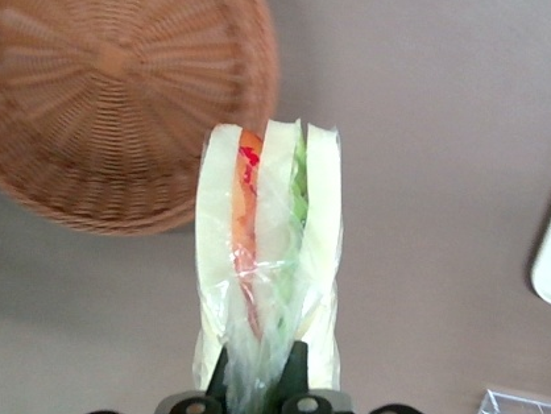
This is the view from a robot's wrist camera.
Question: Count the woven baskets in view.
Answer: One basket.

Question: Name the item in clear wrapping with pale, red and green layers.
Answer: It is a sandwich.

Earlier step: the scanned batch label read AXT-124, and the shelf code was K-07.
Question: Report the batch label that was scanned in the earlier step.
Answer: The scanned batch label was AXT-124.

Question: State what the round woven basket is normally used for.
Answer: It is normally used for holding or serving items such as bread or fruit.

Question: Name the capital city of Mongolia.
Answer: The capital city of Mongolia is Ulaanbaatar.

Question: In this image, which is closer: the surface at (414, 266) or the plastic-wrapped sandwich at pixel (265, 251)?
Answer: Of the surface at (414, 266) and the plastic-wrapped sandwich at pixel (265, 251), the lower depth value goes to the plastic-wrapped sandwich at pixel (265, 251).

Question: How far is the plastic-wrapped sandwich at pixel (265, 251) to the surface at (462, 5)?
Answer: The distance from the plastic-wrapped sandwich at pixel (265, 251) to the surface at (462, 5) is 14.4 inches.

